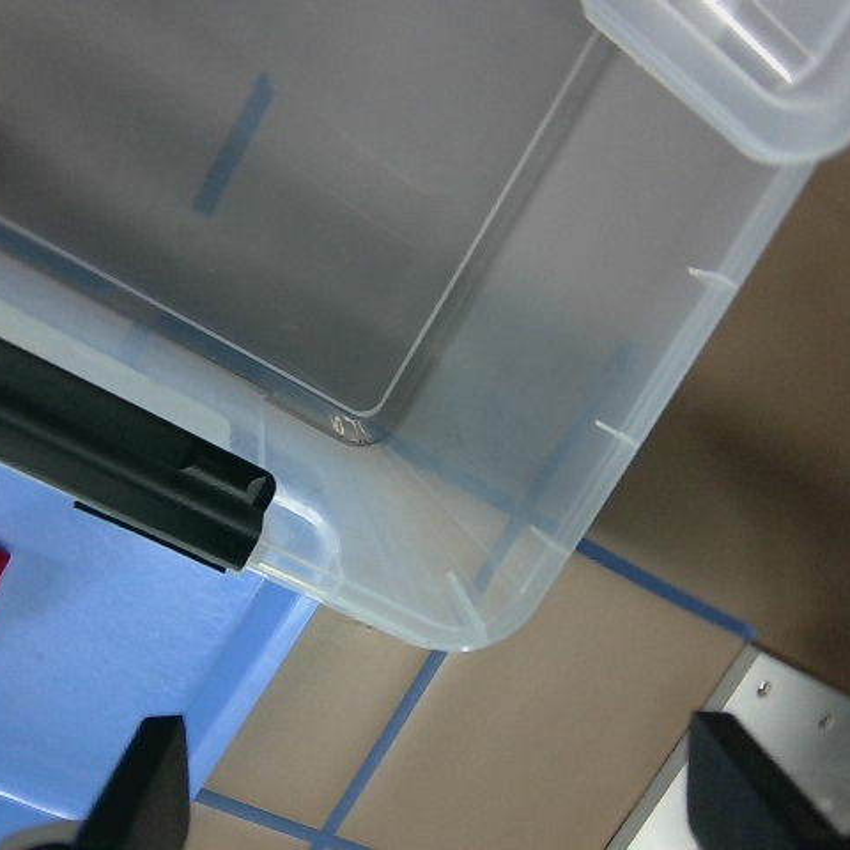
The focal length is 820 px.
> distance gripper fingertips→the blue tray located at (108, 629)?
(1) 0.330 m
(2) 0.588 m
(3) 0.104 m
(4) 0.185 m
1
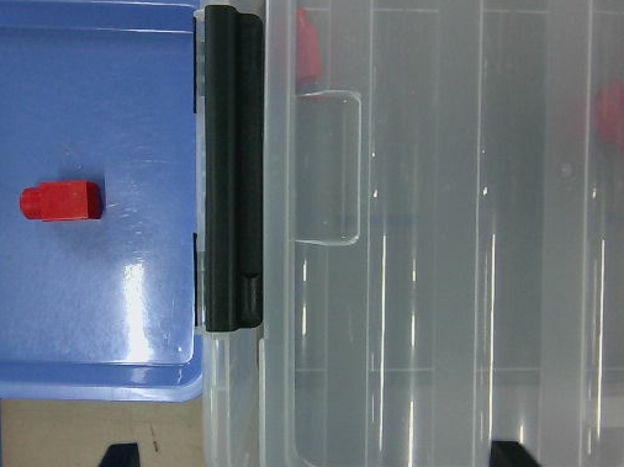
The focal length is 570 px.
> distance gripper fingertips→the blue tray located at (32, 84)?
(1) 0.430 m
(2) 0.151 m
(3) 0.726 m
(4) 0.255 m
1
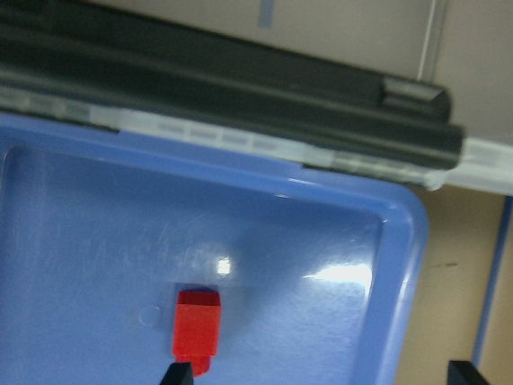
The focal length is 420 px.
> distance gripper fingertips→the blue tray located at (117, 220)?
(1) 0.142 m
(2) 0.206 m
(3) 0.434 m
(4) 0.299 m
2
